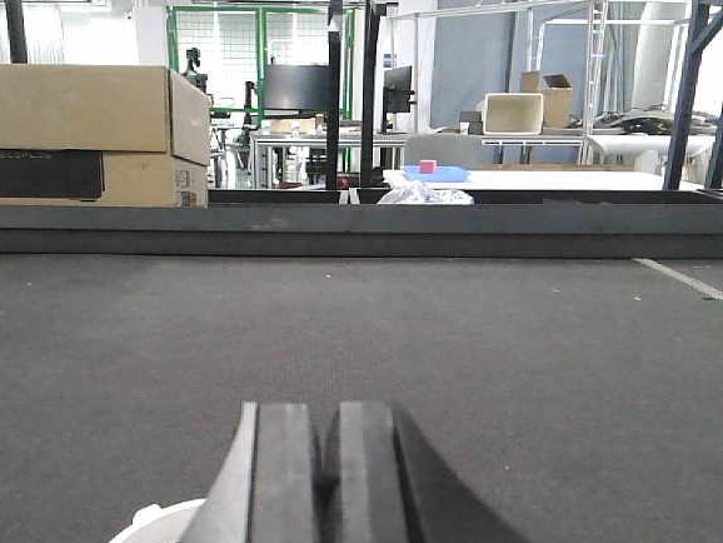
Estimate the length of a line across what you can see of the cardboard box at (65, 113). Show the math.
Real size ~ 20.8 cm
Endpoints: (65, 65), (65, 203)
Size in pixels = 203 - 65 = 138 px
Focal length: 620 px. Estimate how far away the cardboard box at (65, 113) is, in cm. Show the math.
Distance from the camera = focal length * real size / size in pixels = 620 * 20.8 / 138 = 93.4 cm
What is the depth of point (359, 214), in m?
0.96
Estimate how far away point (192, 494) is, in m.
0.40
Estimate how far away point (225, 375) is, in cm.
56.6
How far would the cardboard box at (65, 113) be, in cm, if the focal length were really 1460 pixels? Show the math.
Distance from the camera = focal length * real size / size in pixels = 1460 * 20.8 / 138 = 220.1 cm
